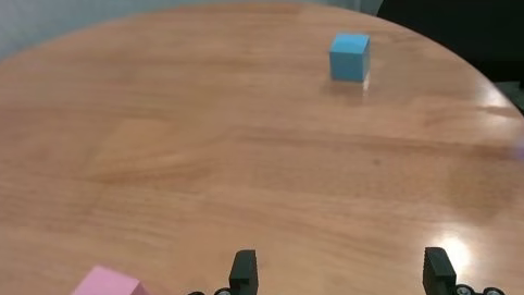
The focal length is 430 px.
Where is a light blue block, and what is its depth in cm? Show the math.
Location: (351, 47)
Edge pixels: (349, 35), (349, 80)
Size in the image = 80 − 35 = 45 px
True size ≈ 3.9 cm
Depth = focal length × true size ÷ size in the image = 430 × 3.9 ÷ 45 = 37.3 cm
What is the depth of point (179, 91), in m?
0.397
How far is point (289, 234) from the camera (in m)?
0.268
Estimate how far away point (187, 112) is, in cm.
37.2
